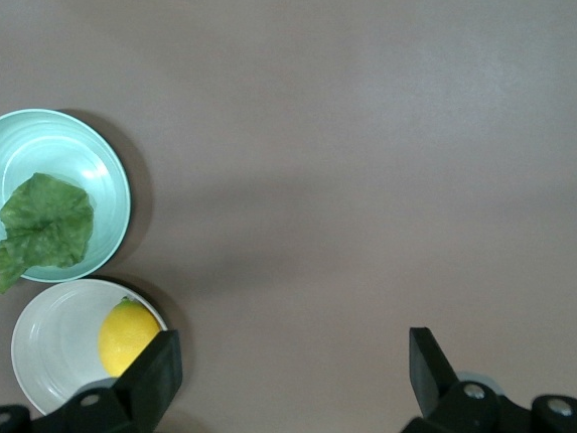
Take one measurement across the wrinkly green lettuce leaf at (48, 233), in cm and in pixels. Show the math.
True size ≈ 9.8 cm
Endpoints: (6, 233), (91, 233)
Size in the image = 91 − 6 = 85 px
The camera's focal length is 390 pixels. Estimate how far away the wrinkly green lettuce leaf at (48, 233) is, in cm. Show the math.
Depth = focal length × true size / size in the image = 390 × 9.8 / 85 = 45.0 cm
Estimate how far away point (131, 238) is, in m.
0.462
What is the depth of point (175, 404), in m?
0.487
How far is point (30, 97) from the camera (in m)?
0.446
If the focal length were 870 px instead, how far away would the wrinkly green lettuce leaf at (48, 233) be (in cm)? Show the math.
Depth = focal length × true size / size in the image = 870 × 9.8 / 85 = 100.3 cm
